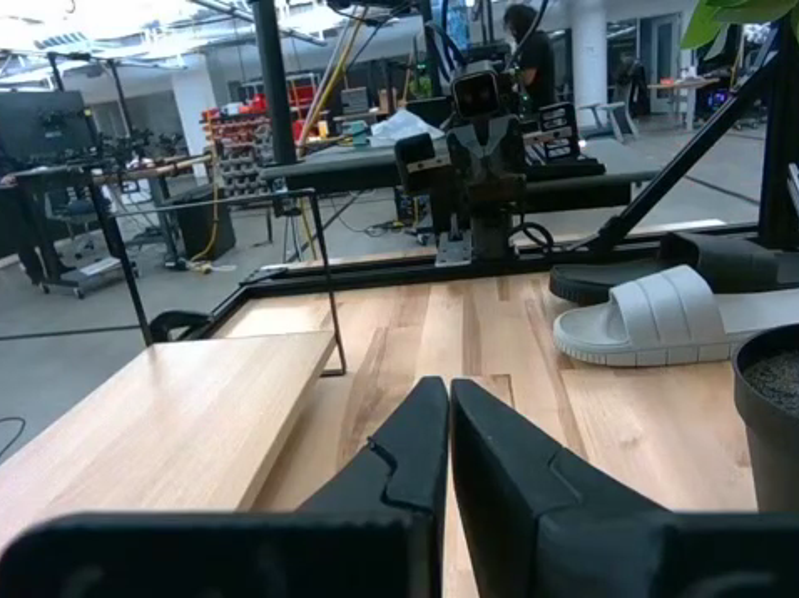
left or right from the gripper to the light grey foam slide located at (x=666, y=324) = Right
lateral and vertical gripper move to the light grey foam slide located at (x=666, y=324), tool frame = 0.215 metres right and 0.115 metres down
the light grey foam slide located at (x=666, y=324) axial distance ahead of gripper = 0.326 metres
